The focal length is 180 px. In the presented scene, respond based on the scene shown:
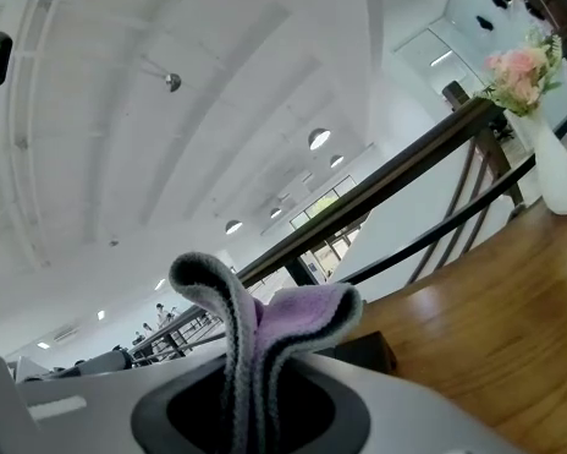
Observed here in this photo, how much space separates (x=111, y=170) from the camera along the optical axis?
2.451 meters

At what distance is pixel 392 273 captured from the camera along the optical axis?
1.722 m

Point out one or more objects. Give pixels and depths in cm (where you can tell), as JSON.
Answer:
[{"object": "folded cloth", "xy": [299, 312]}, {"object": "telephone", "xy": [364, 349], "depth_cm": 22.5}, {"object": "vase", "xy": [549, 169]}]

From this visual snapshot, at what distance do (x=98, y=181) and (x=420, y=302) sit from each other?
4.204m

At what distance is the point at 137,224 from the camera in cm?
387.4

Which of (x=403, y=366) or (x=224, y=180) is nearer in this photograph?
(x=403, y=366)

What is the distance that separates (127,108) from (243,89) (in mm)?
2071

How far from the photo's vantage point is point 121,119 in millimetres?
2009

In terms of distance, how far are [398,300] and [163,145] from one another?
3963 millimetres

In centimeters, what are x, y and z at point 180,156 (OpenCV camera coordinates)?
(-208.8, -154.9, 346.6)

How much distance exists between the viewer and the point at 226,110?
3.353 metres

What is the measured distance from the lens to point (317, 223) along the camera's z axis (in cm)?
59.0

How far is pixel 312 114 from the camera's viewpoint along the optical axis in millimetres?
4392

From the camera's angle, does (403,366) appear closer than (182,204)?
Yes

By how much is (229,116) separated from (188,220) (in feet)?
10.455

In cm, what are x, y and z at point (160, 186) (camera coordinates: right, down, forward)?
(-271.6, -100.0, 365.8)

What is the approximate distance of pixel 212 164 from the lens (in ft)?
14.144

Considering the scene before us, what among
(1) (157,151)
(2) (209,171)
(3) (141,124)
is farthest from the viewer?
(2) (209,171)
